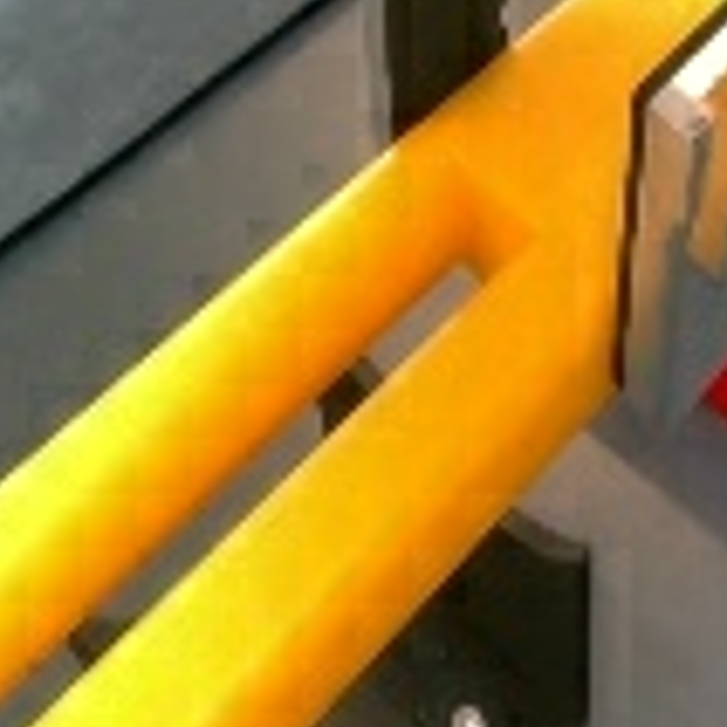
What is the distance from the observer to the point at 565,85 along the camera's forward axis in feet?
0.513

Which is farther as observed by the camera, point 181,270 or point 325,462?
point 181,270

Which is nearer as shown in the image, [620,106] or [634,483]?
[620,106]

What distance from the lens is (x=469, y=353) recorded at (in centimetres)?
13.5

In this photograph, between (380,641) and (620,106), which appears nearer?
(380,641)

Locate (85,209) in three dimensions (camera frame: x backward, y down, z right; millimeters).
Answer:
(-489, -50, -120)

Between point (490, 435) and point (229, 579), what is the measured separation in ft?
0.110

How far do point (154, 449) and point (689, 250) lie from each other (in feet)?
0.217

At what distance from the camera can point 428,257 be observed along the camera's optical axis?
15.0 centimetres

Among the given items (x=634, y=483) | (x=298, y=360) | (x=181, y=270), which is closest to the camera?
(x=298, y=360)

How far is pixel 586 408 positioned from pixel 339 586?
39mm

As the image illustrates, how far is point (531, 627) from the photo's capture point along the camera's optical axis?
0.314m

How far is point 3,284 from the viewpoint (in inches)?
18.64

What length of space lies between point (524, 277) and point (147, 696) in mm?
61

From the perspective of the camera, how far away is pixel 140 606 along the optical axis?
1.244 ft

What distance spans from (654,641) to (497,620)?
5.4 centimetres

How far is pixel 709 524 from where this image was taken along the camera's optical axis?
0.359m

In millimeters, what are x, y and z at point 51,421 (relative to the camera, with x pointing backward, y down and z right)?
(-429, 17, -119)

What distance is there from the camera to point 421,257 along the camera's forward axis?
14.9cm

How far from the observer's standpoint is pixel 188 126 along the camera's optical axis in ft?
1.664

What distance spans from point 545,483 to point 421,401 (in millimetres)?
255

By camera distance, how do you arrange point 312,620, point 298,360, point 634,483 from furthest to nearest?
point 634,483, point 298,360, point 312,620

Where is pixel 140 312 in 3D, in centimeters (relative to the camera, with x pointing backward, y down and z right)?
(-45.2, -1.5, -8.9)
